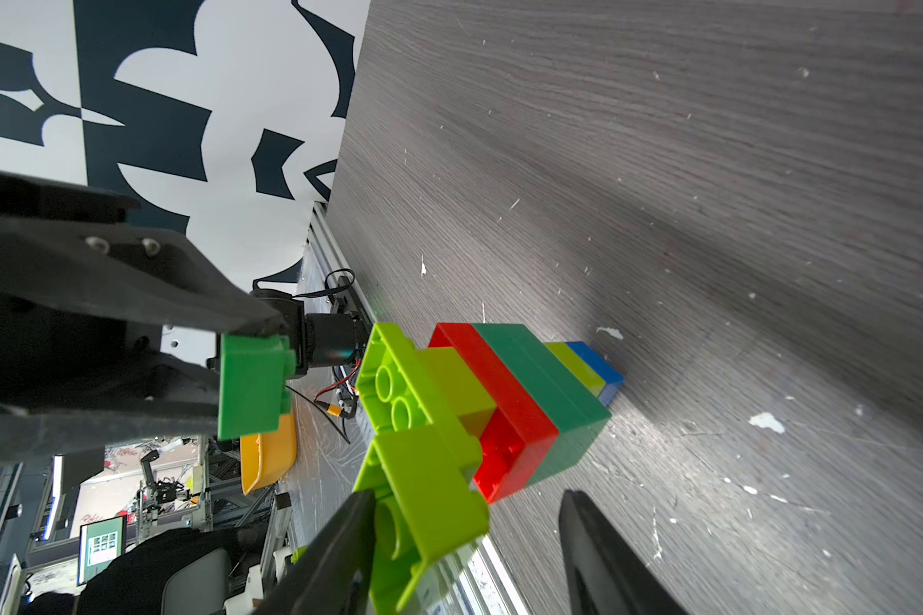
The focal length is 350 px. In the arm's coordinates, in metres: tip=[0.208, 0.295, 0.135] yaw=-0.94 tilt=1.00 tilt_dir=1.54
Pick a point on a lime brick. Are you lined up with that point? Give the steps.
Lime brick: pixel (426, 490)
Going straight down, the gripper lands at: (476, 507)
Offset right in the image ≈ 0.000 m
Offset up in the image ≈ 0.008 m
Image right, in the arm's axes = (cos(yaw), sin(yaw)) = (cos(-0.94), sin(-0.94)) = (0.590, -0.808)
Image up, in the arm's axes = (-sin(yaw), cos(yaw)) = (0.808, 0.590)
Move = offset right · image right + offset up · image up = 0.000 · (0.590, -0.808) + 0.008 · (0.808, 0.590) = (0.006, 0.005) m
Target = tip + move = (0.208, 0.295) + (0.006, 0.005) = (0.214, 0.300) m
Length of the move = √(0.006² + 0.005²) = 0.008 m
Lined up (within 0.02 m)? 0.008 < 0.02, so yes
